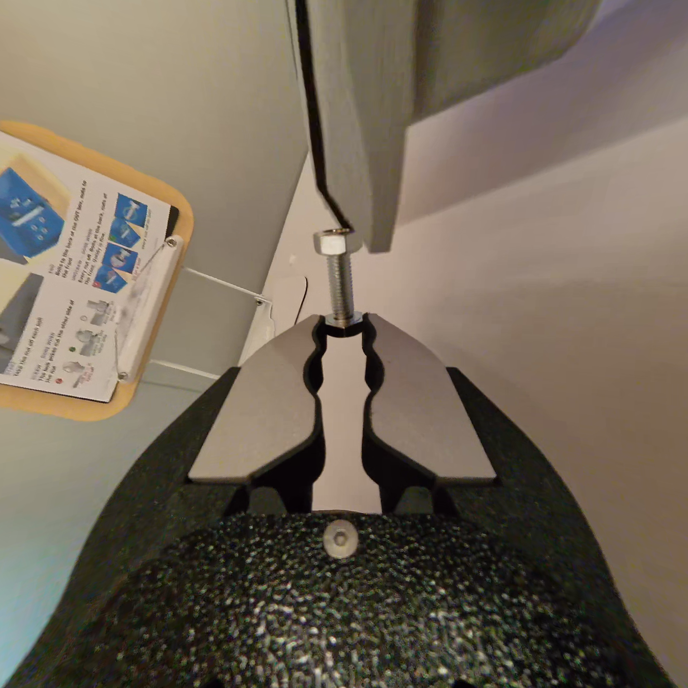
The real-world distance between the sheet at (70, 283) and the bolt at (339, 283) is approximately 426 millimeters.
Of point (281, 469) and the bolt at (339, 283), the one nearer the lens is point (281, 469).
The sheet at (70, 283) lies at roughly 362 millimeters from the camera.
